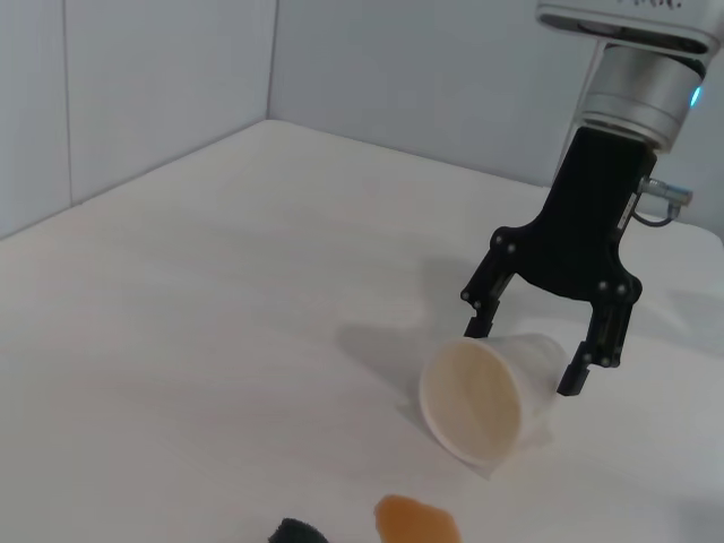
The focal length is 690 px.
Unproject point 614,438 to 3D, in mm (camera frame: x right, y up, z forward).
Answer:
(168, -106, 449)

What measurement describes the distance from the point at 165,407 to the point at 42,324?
0.380 ft

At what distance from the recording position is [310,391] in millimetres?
437

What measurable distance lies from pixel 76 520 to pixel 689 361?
1.498 feet

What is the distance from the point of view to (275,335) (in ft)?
1.597

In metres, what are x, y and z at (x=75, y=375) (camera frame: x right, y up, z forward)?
(-0.167, -0.060, 0.416)

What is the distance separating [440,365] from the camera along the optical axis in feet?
1.369

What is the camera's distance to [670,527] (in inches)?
15.22

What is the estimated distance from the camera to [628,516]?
1.274ft

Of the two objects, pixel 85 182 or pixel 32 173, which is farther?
pixel 85 182

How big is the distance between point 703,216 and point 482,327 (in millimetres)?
492

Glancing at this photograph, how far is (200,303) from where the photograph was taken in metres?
0.506

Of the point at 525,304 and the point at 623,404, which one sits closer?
the point at 623,404

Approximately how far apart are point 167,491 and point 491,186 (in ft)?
1.945

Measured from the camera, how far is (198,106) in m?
0.742

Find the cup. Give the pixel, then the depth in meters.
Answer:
[487,396], 0.398 meters

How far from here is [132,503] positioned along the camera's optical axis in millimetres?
340

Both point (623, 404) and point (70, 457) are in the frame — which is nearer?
point (70, 457)
